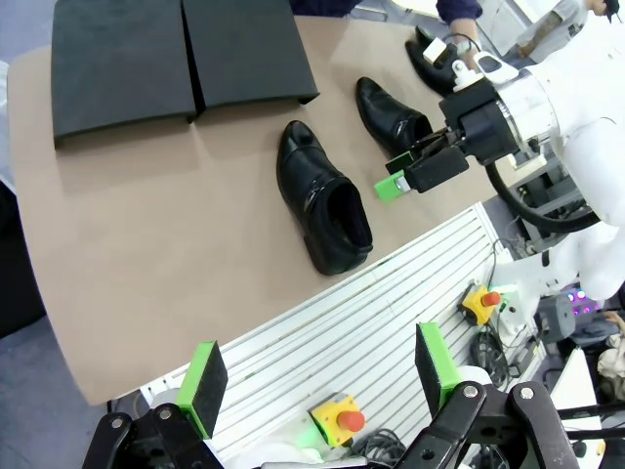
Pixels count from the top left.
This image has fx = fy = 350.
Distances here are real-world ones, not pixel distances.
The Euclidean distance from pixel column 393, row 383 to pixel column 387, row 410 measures 0.062 m.
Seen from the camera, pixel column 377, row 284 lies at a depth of 0.774 m.
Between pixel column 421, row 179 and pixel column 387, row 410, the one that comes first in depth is pixel column 421, row 179.
